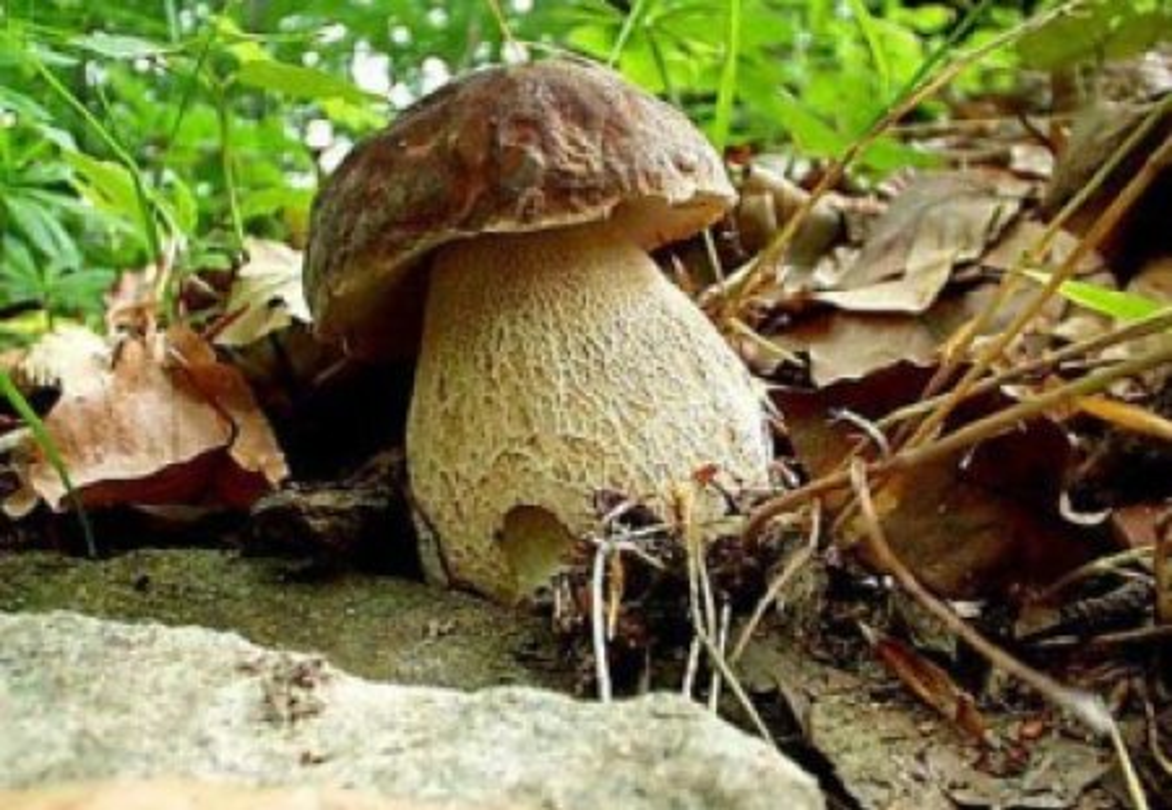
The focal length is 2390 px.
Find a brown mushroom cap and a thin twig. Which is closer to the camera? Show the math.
Brown mushroom cap: at (498, 186), depth ≈ 55.3 cm
Thin twig: at (962, 628), depth ≈ 45.7 cm
Compare the depths: 45.7 < 55.3
Closer: thin twig
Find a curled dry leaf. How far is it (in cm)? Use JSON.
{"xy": [951, 493], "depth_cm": 55.0}
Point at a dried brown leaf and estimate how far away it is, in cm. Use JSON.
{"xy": [157, 431], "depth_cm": 63.8}
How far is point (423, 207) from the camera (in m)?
0.56
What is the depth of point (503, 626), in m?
0.55
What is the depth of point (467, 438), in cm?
58.7
